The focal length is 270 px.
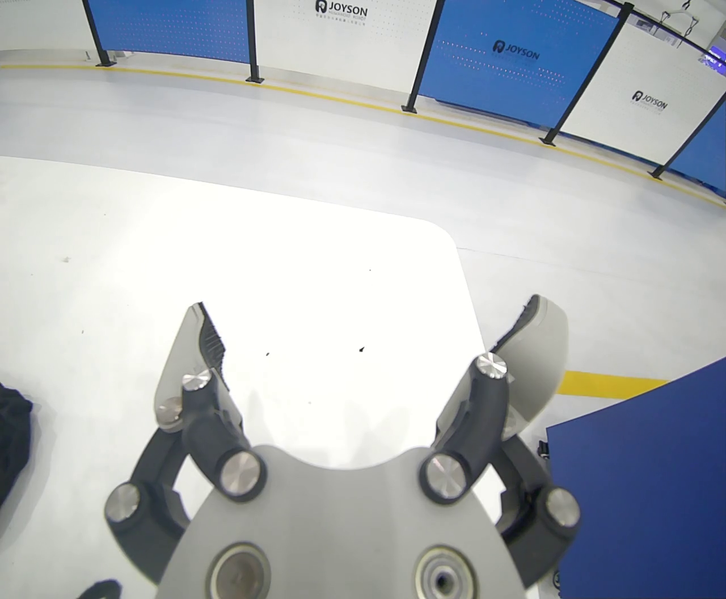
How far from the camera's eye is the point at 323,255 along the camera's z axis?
0.352 metres

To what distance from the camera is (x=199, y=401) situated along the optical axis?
0.262 feet

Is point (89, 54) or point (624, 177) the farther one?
point (624, 177)

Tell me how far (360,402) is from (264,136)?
1.978 meters

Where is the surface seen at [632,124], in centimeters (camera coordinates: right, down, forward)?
(273.9, -160.9, 230.7)

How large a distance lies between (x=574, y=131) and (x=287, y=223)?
3.389m

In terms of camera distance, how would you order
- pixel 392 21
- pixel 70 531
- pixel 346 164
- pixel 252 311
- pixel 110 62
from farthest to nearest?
pixel 110 62
pixel 392 21
pixel 346 164
pixel 252 311
pixel 70 531

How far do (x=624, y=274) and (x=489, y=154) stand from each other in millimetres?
1294

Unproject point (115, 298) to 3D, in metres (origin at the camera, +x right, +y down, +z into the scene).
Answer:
(-0.238, 0.007, 0.272)

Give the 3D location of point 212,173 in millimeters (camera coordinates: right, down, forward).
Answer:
(-744, -639, 1463)

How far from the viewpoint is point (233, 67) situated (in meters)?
2.260

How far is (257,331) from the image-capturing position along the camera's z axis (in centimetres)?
27.3

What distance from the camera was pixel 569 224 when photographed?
1699 mm

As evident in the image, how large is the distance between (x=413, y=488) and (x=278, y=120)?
2319 mm

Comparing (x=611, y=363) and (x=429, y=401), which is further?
(x=611, y=363)

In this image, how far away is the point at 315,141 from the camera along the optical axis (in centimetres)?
182.4

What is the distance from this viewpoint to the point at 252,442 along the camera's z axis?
0.211m

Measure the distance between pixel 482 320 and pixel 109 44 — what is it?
3.535 metres

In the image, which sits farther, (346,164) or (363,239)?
(346,164)

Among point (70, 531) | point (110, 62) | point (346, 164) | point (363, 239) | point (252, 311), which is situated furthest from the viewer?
point (110, 62)

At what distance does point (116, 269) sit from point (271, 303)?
0.569 feet

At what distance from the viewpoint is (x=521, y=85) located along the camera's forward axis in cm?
219.9

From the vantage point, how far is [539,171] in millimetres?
2101
